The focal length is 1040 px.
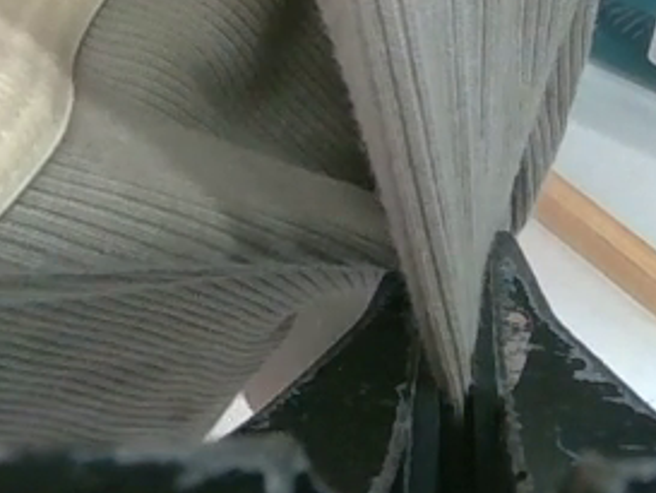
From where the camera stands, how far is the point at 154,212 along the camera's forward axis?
0.367 feet

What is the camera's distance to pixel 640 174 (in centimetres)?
48.2

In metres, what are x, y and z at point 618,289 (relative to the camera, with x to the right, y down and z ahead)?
(0.129, 0.019, 0.452)

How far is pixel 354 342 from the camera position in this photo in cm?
10.3

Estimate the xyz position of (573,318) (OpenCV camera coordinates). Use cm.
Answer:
(10.6, 3.1, 44.5)

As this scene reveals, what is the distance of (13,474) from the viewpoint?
3.6 centimetres

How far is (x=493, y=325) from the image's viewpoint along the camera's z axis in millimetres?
104

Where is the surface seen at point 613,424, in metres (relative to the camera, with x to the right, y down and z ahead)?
(0.022, 0.014, 0.080)

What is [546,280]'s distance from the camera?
1.492 ft

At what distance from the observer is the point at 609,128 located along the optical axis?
497 mm

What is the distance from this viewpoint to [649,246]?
442mm

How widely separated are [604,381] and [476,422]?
12 mm

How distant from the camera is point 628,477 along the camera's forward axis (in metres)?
0.03
